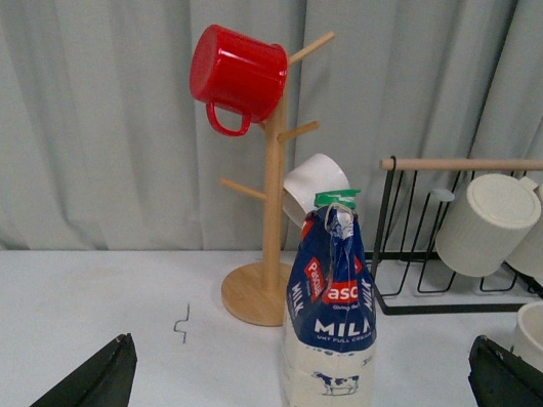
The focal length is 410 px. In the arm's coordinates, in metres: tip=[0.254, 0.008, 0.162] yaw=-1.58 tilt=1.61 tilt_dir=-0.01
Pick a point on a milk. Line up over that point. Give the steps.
Milk: at (332, 319)
Going straight down, the gripper lands: below the image
Error right in the image: about 0.050 m
Error up in the image: about 0.158 m
Image right, in the arm's axes = (cos(yaw), sin(yaw)) = (cos(-1.58), sin(-1.58)) = (-0.009, -1.000)
Image up, in the arm's axes = (-sin(yaw), cos(yaw)) = (1.000, -0.009)
Move = error right * image right + error up * image up = 0.050 * (-0.009, -1.000) + 0.158 * (1.000, -0.009) = (0.158, -0.051) m
New position = tip + move = (0.254, 0.008) + (0.158, -0.051) = (0.412, -0.043) m
Length of the move = sqrt(0.158^2 + (-0.051)^2) = 0.166 m
Lined up already (within 0.02 m)? 0.166 >= 0.02, so no
